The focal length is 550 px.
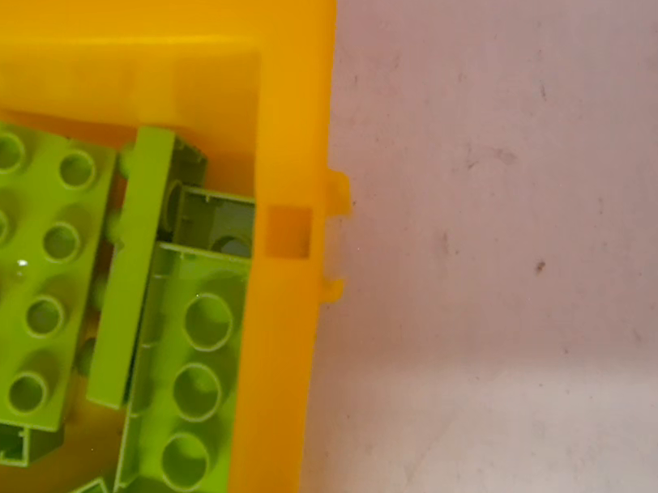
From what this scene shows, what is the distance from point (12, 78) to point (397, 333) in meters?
0.112

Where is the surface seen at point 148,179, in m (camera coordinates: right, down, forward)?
(-0.041, -0.014, 0.115)

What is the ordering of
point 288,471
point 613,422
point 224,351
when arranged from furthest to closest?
point 613,422 > point 224,351 > point 288,471

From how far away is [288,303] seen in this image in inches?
3.27

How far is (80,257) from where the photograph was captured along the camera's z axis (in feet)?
0.378

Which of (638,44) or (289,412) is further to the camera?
(638,44)

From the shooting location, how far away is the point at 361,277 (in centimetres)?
15.6

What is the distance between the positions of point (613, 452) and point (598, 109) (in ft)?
0.275

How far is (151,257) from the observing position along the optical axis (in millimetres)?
112

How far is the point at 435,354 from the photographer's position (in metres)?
0.155

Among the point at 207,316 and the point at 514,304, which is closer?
the point at 207,316

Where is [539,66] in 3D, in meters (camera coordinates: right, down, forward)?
(0.055, -0.046, 0.156)

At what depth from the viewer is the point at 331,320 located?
0.156 metres

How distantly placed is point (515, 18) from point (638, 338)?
0.086 m

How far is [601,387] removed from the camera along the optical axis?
0.152 meters

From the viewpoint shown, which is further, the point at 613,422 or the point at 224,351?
the point at 613,422

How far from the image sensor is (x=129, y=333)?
109 mm

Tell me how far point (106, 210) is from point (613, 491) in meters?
0.144

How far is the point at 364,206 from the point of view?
0.157 metres

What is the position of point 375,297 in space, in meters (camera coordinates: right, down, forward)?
(0.012, 0.013, 0.156)

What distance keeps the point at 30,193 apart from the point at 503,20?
0.131 meters

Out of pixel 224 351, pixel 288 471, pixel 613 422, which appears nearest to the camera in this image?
pixel 288 471

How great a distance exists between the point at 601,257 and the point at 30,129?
0.478 ft
